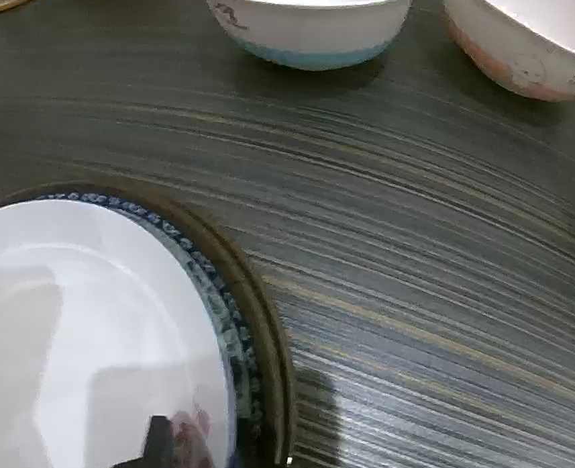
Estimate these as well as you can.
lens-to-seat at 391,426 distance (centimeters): No seat in this image.
the spot at pixel 250,218/the spot at pixel 303,424 closer to camera: spot at pixel 303,424
pixel of the dark striped table: 470,292
the blue-patterned plate at 236,325 depth estimate (centimeters): 12.3
